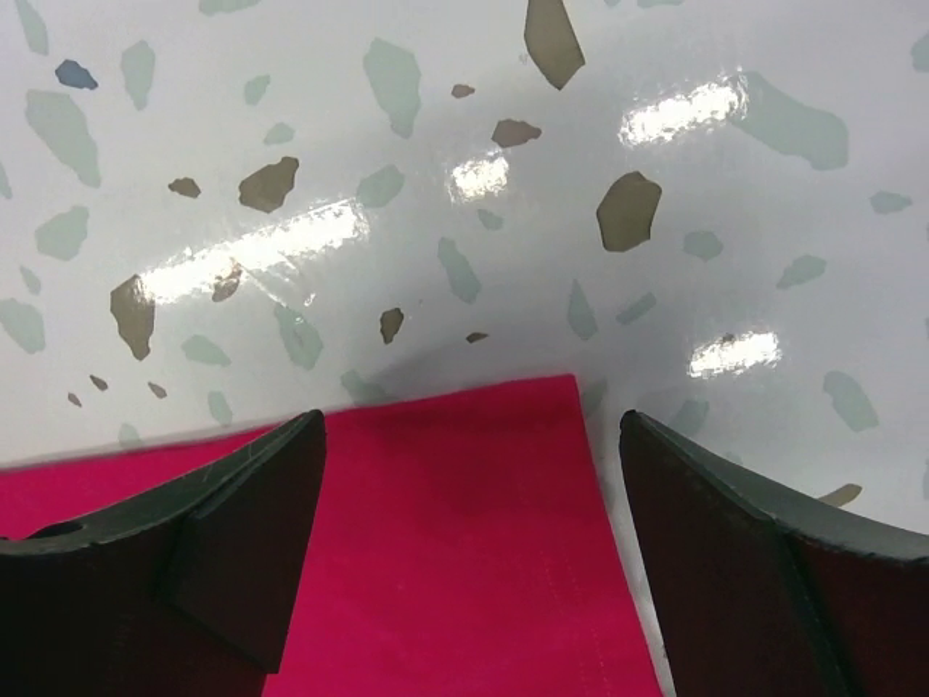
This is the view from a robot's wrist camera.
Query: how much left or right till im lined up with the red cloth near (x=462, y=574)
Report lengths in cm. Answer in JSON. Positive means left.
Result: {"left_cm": 0.3}
